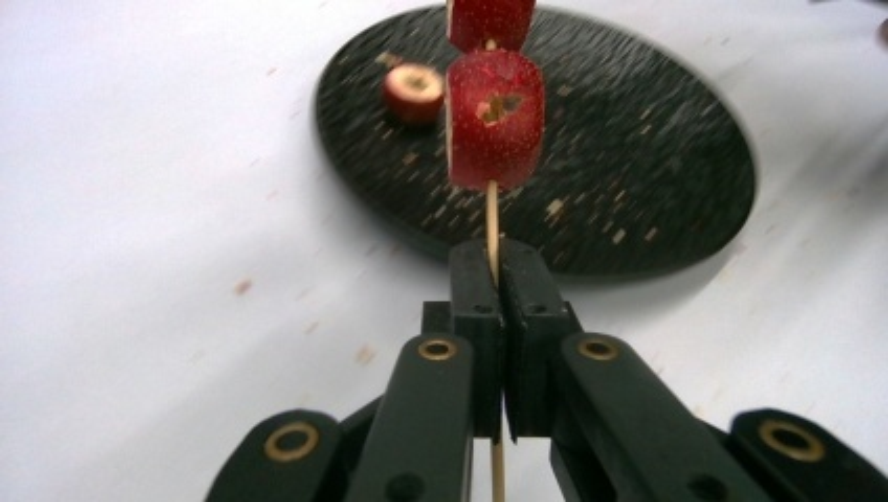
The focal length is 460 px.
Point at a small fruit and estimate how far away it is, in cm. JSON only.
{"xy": [495, 93], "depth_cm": 8.9}
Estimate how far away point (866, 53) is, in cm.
33.4
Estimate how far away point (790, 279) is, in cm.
19.7
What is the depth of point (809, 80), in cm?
30.4
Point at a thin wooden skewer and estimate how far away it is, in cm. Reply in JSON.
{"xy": [495, 212], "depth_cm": 9.9}
